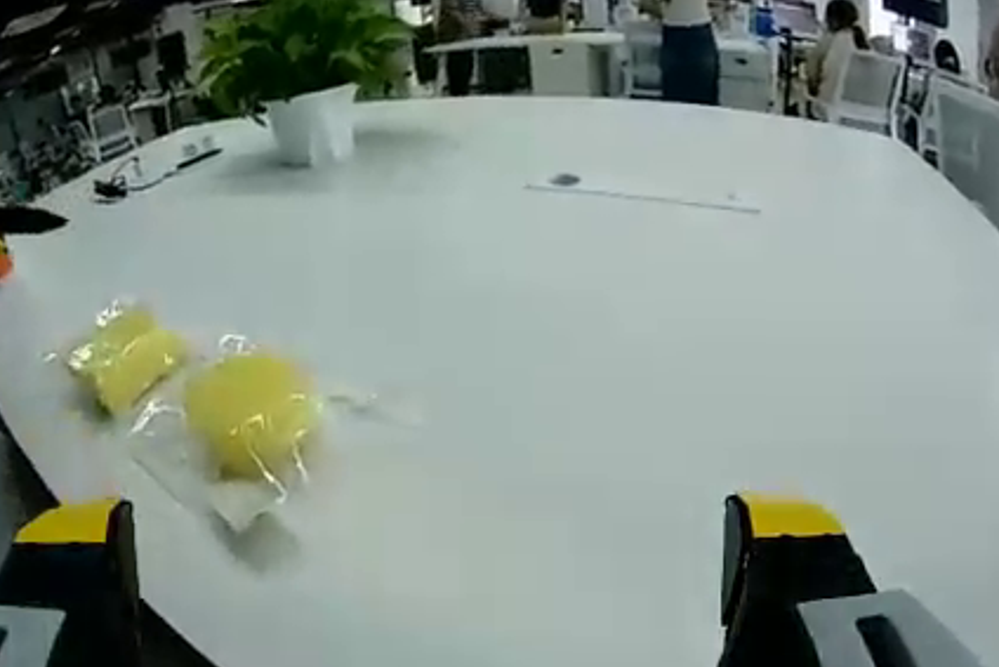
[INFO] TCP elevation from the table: 101 mm
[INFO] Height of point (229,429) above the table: 30 mm
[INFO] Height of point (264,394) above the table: 36 mm
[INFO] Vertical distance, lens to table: 215 mm
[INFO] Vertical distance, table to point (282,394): 32 mm
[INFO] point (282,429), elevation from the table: 18 mm
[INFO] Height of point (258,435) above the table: 23 mm
